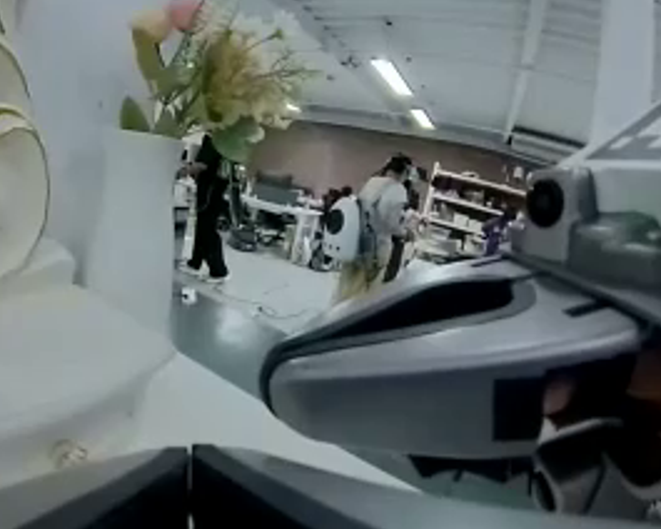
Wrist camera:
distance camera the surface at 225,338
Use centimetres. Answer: 222.4 cm
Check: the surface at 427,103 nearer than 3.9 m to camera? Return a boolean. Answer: False
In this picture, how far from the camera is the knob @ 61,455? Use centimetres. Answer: 17.9 cm
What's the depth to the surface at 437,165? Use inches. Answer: 203.0 in
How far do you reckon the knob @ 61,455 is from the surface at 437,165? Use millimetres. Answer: 5411 mm
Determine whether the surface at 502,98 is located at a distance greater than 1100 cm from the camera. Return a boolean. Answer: False
